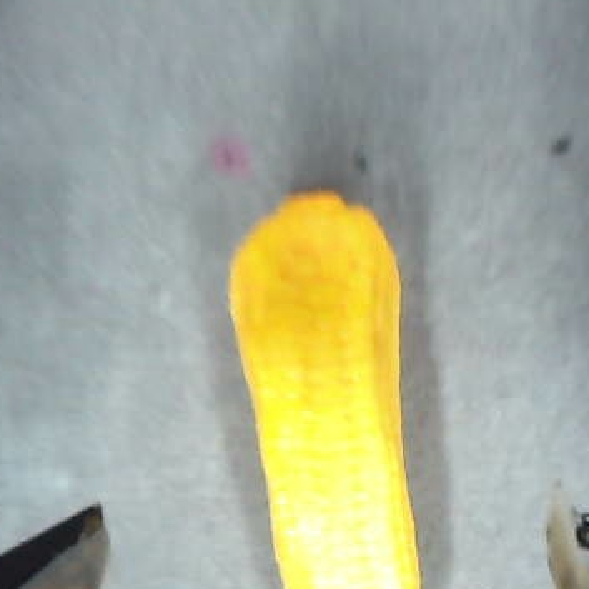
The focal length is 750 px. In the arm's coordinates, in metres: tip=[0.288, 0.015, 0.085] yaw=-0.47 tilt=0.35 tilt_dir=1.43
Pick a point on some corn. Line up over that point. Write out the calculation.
Corn: at (325, 503)
Where the gripper would land: (352, 486)
Gap right in the picture ≈ -0.006 m
Gap up in the picture ≈ -0.003 m
Picture right, in the arm's axes = (cos(yaw), sin(yaw)) = (cos(-0.47), sin(-0.47)) = (0.892, -0.453)
Picture up, in the arm's axes = (-sin(yaw), cos(yaw)) = (0.453, 0.892)
Move = gap right * picture right + gap up * picture up = -0.006 * (0.892, -0.453) + (-0.003) * (0.453, 0.892) = (-0.007, 0.000) m
New position = tip + move = (0.288, 0.015) + (-0.007, 0.000) = (0.281, 0.015) m
Distance to move = sqrt((-0.007)^2 + 0.000^2) = 0.007 m
Lined up before moving (within 0.02 m)? 0.007 < 0.02, so yes
